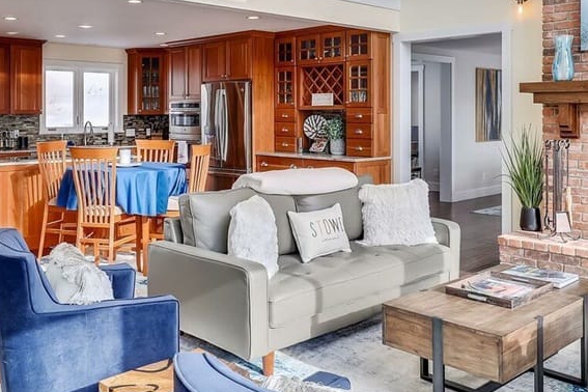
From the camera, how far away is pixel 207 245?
11.5ft

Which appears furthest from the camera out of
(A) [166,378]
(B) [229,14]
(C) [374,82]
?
(C) [374,82]

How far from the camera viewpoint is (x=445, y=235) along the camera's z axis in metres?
4.30

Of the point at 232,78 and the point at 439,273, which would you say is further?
the point at 232,78

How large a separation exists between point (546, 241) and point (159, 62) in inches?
230

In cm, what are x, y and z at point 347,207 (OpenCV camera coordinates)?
(35, 7, 424)

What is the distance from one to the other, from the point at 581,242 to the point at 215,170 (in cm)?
424

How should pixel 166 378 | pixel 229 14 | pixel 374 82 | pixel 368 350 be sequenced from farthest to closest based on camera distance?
pixel 374 82, pixel 229 14, pixel 368 350, pixel 166 378

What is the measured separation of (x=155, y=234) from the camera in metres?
5.72

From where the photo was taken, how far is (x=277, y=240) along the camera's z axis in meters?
3.71

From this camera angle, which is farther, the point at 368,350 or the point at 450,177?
the point at 450,177

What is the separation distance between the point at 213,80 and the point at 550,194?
4.21m

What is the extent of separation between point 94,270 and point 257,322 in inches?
35.8

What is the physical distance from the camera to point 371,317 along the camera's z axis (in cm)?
400

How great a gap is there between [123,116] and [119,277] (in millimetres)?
6557

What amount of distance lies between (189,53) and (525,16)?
4.29 meters

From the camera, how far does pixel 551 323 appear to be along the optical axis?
2.92 meters

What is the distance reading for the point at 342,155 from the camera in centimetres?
699

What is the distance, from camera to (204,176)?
5.82 metres

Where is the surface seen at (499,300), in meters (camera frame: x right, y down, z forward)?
(0.92, 0.46, 2.96)

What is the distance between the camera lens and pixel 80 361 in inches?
90.0

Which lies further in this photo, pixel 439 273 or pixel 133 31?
pixel 133 31

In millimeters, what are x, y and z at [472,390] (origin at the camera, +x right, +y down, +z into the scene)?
(807, 875, 3030)
